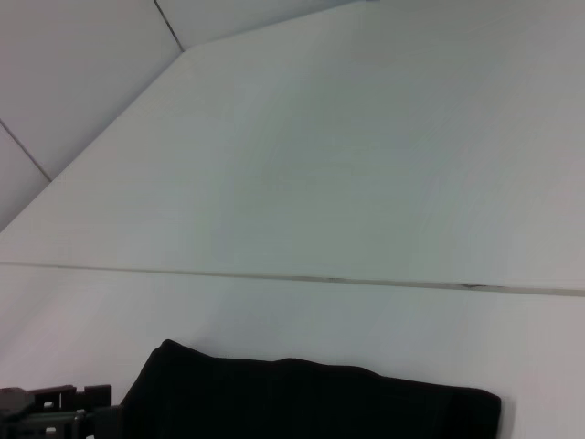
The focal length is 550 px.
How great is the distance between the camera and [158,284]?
0.552 metres

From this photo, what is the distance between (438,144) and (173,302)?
0.964ft

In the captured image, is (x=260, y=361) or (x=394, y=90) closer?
(x=260, y=361)

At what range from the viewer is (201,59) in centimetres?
105.8

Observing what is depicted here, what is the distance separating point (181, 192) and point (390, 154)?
0.272 m

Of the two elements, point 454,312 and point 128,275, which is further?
point 128,275

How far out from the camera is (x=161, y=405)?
0.408 m

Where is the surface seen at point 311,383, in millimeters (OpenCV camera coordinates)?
(9, 110, 375)

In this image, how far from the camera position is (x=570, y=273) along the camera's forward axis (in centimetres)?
36.5

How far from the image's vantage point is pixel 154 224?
0.652m

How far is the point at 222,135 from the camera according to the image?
2.495 feet

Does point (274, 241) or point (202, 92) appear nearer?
point (274, 241)

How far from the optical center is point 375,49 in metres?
0.767

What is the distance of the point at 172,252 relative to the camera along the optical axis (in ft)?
1.930

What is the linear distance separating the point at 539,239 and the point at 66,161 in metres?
0.796

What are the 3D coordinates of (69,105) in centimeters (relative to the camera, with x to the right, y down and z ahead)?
(-38.6, -19.5, 94.2)

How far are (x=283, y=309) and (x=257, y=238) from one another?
0.111 metres
